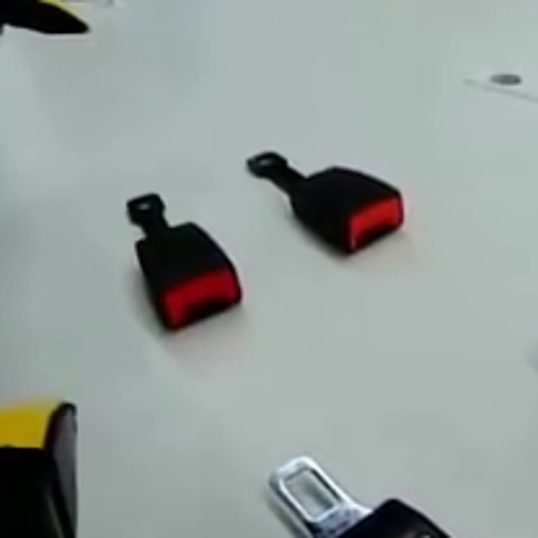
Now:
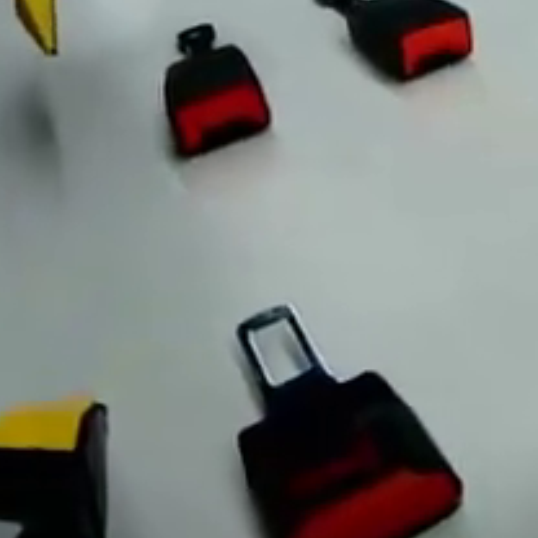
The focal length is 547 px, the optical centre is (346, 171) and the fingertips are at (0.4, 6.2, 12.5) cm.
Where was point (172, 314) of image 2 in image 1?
[197, 474]
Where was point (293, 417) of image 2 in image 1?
out of view
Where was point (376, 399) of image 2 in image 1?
[406, 518]
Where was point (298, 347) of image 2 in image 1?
[325, 490]
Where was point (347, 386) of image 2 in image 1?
[376, 513]
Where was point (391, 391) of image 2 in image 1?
[414, 511]
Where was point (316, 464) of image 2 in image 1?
out of view
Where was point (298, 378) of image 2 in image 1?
[332, 514]
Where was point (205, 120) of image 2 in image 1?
[187, 300]
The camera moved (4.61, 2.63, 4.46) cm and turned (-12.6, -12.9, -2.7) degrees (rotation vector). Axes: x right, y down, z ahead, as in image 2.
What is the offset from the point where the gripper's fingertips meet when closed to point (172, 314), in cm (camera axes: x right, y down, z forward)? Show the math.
In image 1: (197, 474)
Lens distortion: too large to triangulate
Estimated depth ≈ 19.3 cm
Right of the camera ≈ -6.5 cm
Down from the camera ≈ 5.4 cm
From the fingertips = (right, down, depth) - fingertips = (-6.5, 5.4, 19.3) - (0.4, 6.2, 12.5) = (-6.9, -0.8, 6.8) cm
Between the fingers? no
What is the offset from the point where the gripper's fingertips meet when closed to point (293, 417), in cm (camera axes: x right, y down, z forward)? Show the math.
In image 1: out of view, so can't triangulate
Estimated depth ≈ 13.1 cm
Right of the camera ≈ -1.4 cm
Down from the camera ≈ 6.4 cm
From the fingertips = (right, down, depth) - fingertips = (-1.4, 6.4, 13.1) - (0.4, 6.2, 12.5) = (-1.8, 0.2, 0.6) cm
Between the fingers? maybe
